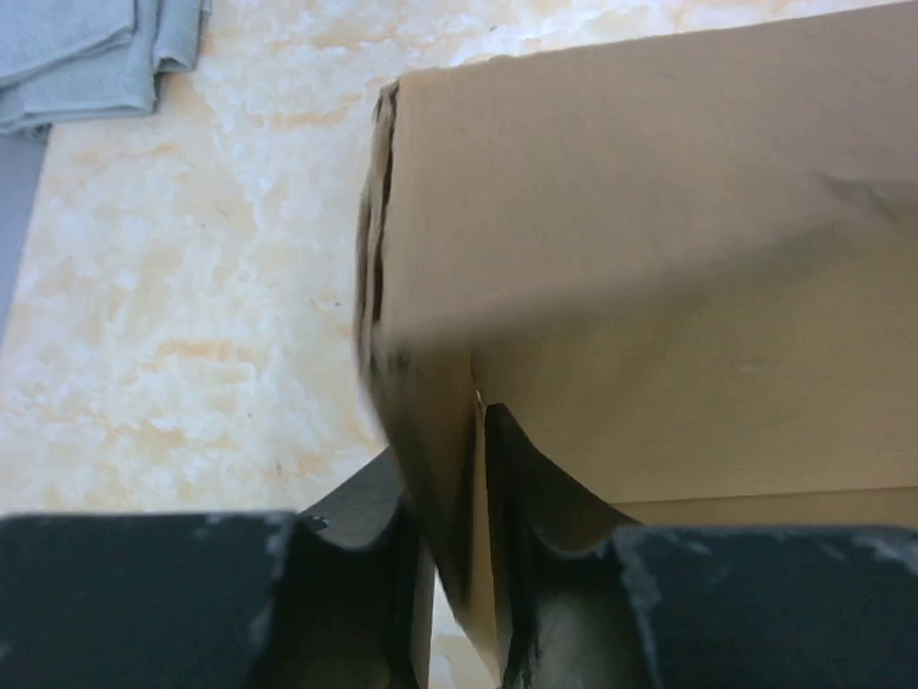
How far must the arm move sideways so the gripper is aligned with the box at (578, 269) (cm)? 1.6 centimeters to the right
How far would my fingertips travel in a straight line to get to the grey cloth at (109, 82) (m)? 0.349 meters
